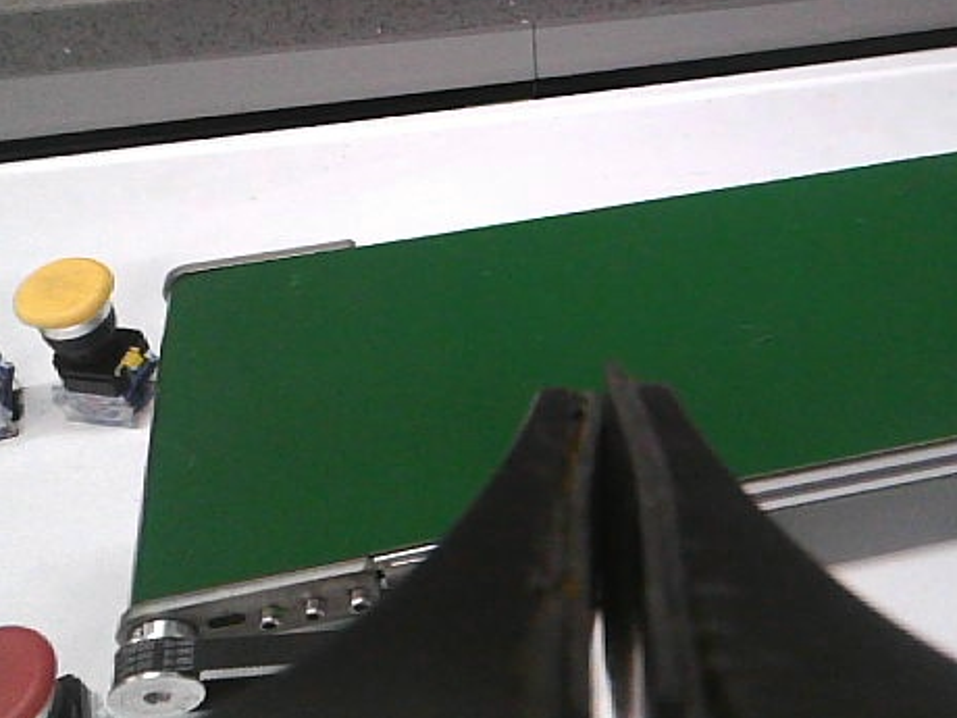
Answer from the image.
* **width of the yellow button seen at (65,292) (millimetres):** 37
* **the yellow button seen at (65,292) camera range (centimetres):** 42
